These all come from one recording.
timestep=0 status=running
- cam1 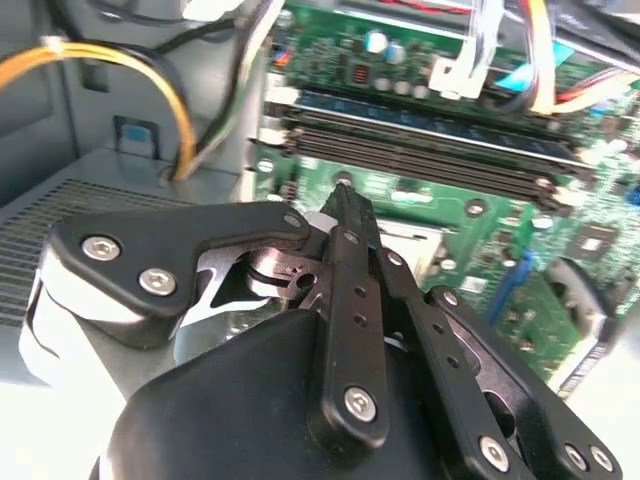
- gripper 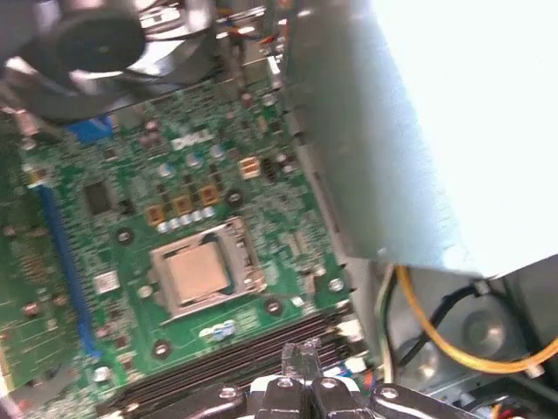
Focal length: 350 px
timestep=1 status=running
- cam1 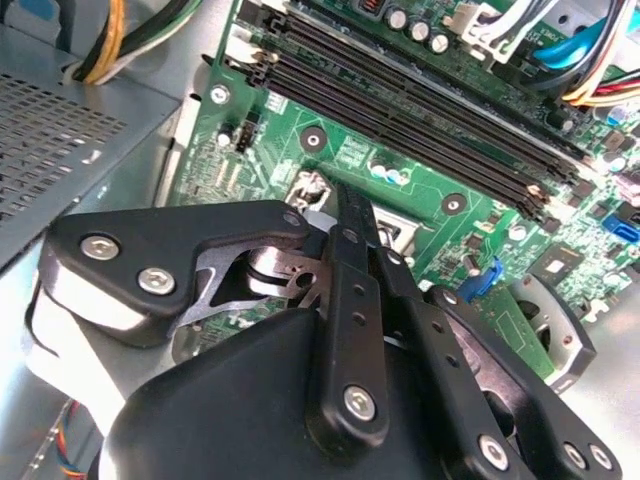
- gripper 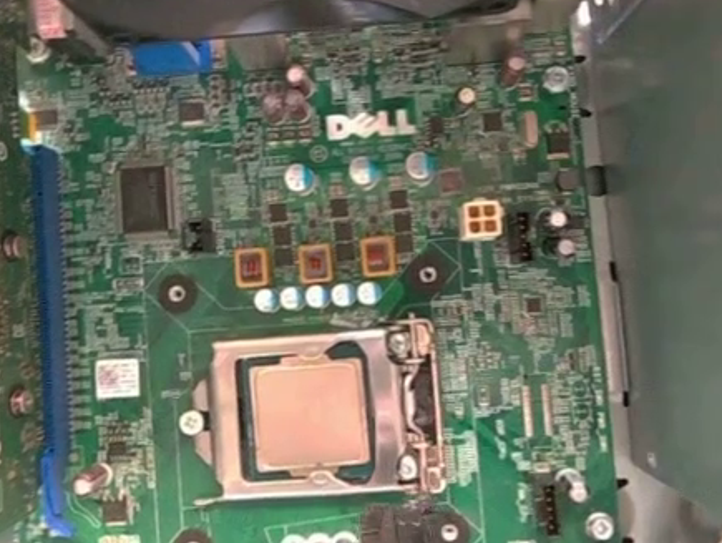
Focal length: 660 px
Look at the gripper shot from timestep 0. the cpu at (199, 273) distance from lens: 217 mm
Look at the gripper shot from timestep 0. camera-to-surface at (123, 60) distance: 143 mm
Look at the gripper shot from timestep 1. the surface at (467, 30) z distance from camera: 177 mm
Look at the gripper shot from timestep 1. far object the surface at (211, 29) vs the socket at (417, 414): The socket at (417, 414)
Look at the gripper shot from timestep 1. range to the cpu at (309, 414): 189 mm
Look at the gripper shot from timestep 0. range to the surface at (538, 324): 223 mm
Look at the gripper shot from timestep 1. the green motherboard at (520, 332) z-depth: 196 mm
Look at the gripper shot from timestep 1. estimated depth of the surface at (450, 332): 196 mm
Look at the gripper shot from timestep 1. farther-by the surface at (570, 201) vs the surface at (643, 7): 27 mm
